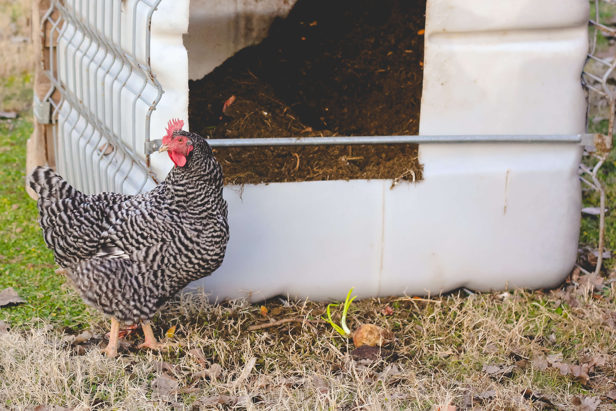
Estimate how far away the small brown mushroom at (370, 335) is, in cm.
759.4
